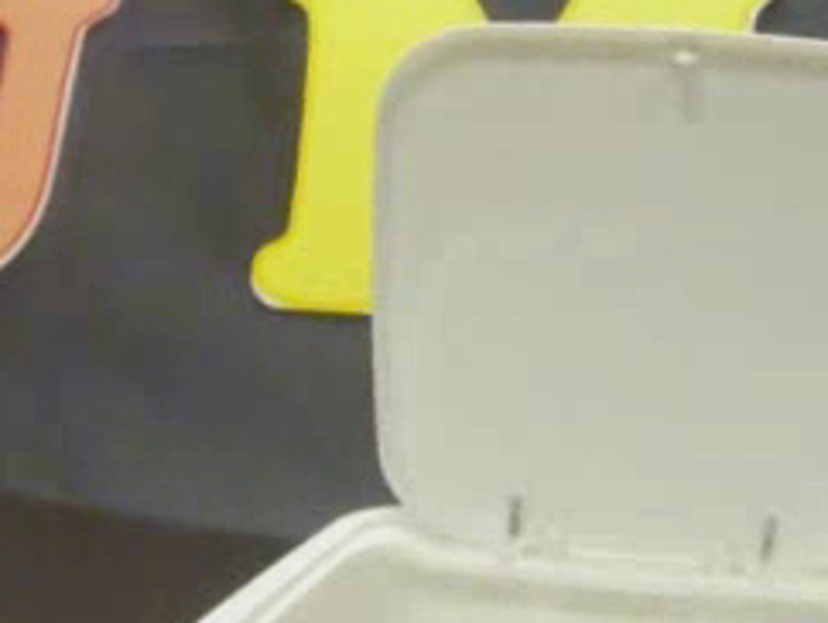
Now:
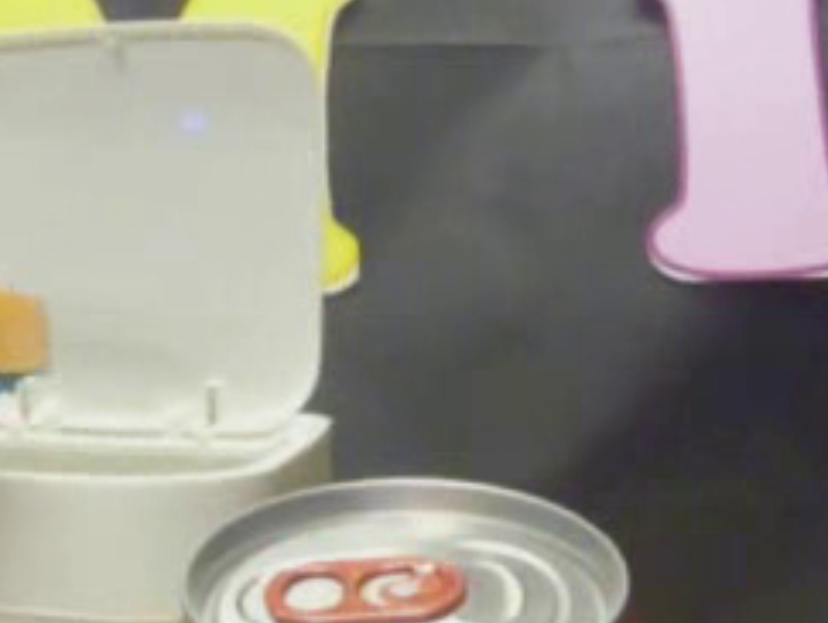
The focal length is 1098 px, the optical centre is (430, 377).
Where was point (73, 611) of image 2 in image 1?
out of view
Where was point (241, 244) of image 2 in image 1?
out of view
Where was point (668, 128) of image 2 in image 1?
out of view
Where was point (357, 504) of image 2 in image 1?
moved
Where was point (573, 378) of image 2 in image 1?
out of view
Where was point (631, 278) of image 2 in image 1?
out of view
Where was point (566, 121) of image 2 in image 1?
out of view
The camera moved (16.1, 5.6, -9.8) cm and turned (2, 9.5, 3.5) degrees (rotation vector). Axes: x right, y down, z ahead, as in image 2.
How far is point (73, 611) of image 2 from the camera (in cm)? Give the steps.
Same point in image 1: out of view, so can't triangulate
Estimated depth ~ 29.6 cm
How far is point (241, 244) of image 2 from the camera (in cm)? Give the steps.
Same point in image 1: out of view, so can't triangulate
Estimated depth ~ 47.3 cm
